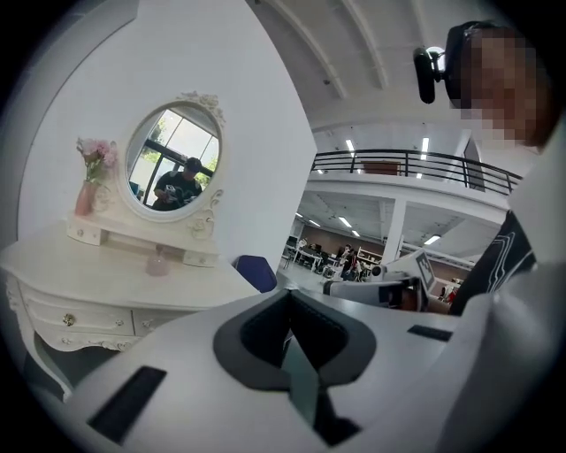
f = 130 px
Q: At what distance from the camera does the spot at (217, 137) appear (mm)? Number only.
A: 635
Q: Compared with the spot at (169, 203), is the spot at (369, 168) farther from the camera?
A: Yes
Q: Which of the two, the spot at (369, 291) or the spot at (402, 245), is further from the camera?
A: spot at (402, 245)
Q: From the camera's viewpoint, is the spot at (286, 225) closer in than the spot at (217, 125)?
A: No
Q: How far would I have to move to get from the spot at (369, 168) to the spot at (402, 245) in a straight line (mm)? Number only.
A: 1978
